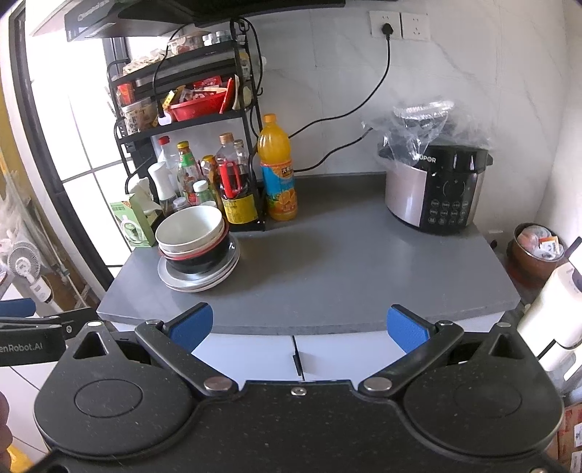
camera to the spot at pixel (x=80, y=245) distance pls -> 104.4cm.
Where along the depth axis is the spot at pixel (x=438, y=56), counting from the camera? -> 58.5cm.
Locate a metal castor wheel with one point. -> Can't see any metal castor wheel.
